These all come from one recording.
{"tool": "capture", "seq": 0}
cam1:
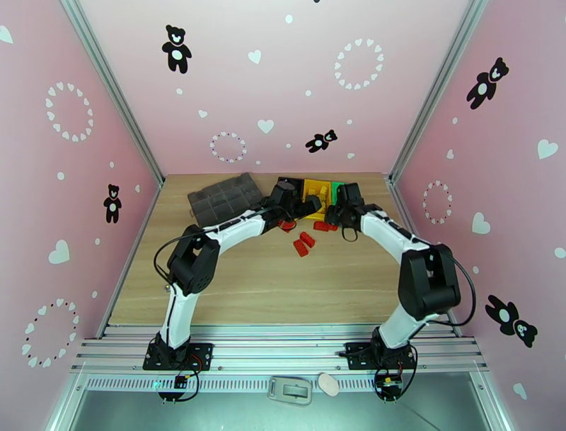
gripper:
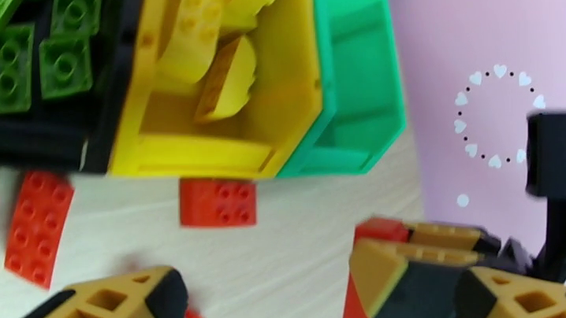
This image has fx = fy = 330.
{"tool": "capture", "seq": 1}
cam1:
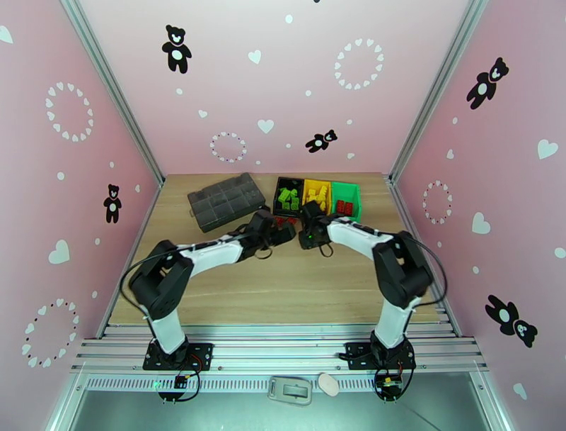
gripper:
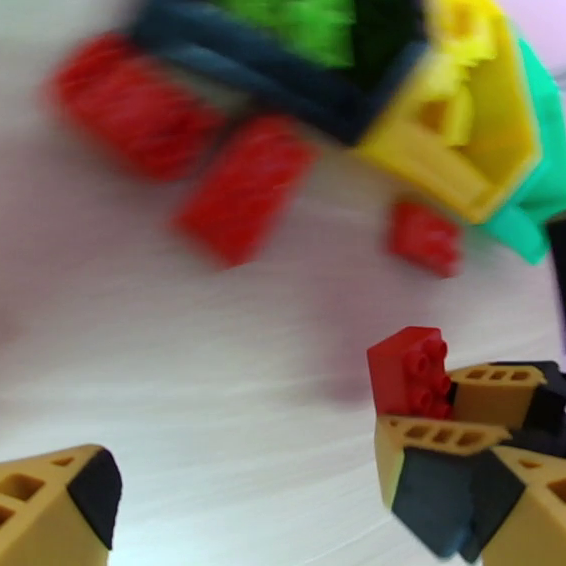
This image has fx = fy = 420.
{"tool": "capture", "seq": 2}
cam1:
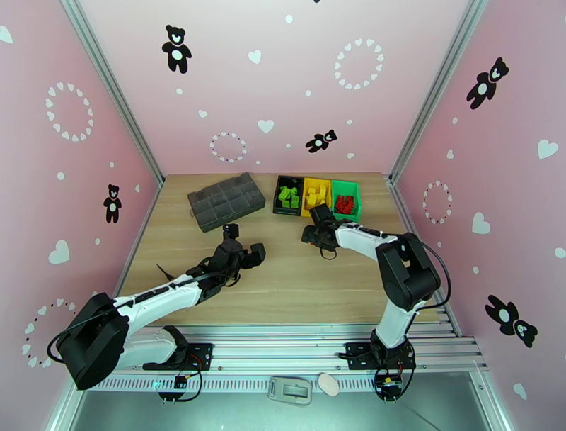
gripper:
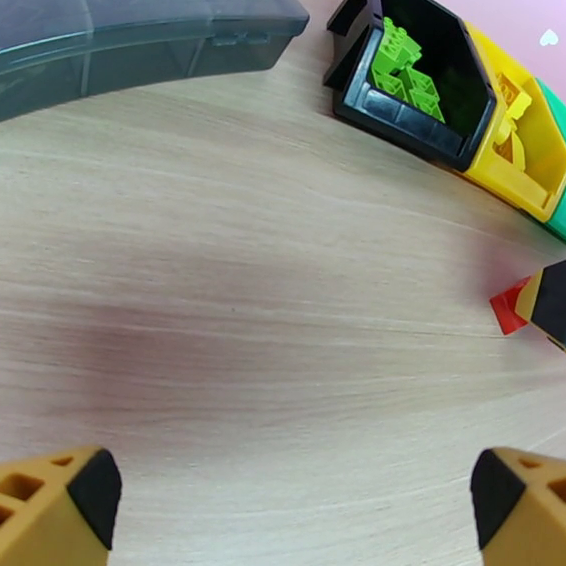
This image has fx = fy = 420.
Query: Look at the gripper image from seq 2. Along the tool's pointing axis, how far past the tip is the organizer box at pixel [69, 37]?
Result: 5.5 in
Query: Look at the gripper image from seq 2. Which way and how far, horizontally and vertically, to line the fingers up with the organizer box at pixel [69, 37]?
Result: 4.4 in to the left, 4.5 in up
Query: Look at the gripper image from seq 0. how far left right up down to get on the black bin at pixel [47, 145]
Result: 5.1 in to the left, 1.0 in up
